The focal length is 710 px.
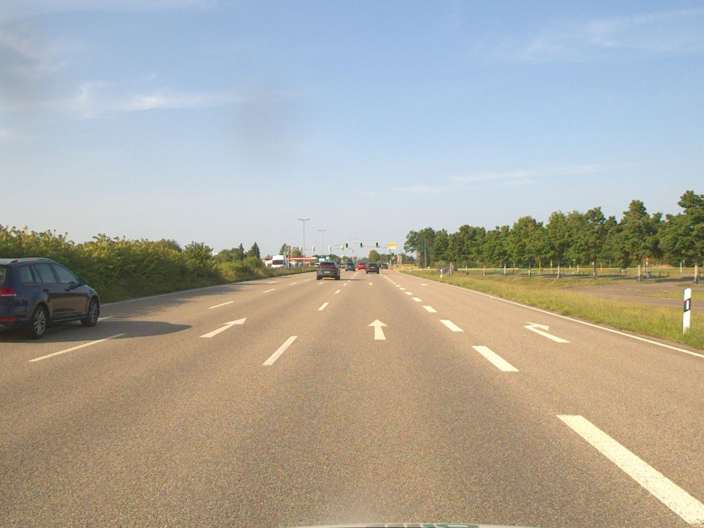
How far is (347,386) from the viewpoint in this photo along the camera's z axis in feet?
28.9

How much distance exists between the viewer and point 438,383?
356 inches

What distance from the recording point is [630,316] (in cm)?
1989

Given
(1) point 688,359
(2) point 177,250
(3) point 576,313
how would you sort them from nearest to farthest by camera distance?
(1) point 688,359
(3) point 576,313
(2) point 177,250

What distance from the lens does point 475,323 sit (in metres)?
17.9

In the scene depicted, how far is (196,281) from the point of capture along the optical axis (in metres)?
40.7

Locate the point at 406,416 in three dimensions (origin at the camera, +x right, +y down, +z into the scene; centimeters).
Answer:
(55, 146, 715)

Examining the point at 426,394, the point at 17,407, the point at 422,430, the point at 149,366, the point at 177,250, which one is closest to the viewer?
the point at 422,430

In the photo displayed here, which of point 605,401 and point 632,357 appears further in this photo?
point 632,357

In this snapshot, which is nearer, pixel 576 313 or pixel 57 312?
pixel 57 312

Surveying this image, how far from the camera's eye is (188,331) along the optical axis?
15.5 m

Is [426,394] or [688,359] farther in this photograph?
[688,359]

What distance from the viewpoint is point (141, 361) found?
431 inches

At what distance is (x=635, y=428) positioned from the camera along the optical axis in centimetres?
667

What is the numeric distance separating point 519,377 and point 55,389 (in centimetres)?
586

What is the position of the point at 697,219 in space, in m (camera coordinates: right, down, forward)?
(31.33, -3.83, 63.02)

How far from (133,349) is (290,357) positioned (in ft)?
9.65

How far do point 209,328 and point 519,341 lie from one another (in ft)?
23.1

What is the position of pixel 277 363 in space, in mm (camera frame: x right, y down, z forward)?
(-1130, 1434, 10859)

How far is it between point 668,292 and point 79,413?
55258mm

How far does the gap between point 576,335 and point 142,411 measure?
10570mm

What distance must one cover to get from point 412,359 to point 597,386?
3.22m

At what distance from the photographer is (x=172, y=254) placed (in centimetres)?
3858
